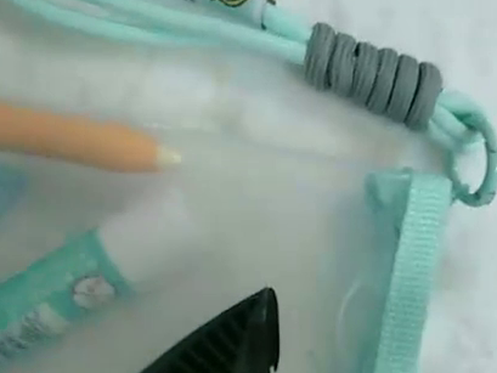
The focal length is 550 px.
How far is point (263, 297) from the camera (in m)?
0.127
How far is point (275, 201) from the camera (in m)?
0.148
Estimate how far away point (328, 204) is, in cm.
14.8
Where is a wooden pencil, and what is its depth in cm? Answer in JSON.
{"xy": [30, 133], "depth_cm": 13.7}
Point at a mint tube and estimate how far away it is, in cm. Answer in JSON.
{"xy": [21, 318], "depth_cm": 13.5}
